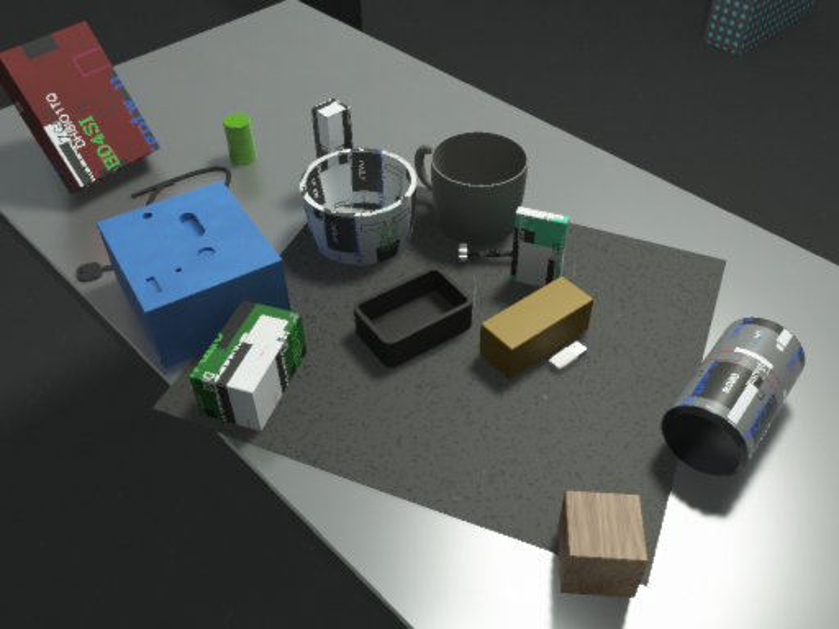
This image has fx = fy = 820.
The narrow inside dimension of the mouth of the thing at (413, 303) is 5.2 cm.
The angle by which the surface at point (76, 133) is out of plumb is 37°.
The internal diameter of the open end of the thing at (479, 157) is 9.1 cm.
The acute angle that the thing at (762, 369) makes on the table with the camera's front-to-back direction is 39°.
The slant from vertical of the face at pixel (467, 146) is 1°.
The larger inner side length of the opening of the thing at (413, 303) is 8.4 cm.
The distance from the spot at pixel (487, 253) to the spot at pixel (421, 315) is 10.0 cm.
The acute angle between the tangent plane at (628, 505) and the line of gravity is 90°.
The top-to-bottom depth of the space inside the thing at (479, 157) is 7.0 cm.
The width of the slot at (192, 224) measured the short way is 1.5 cm.
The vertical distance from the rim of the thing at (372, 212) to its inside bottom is 6.0 cm.
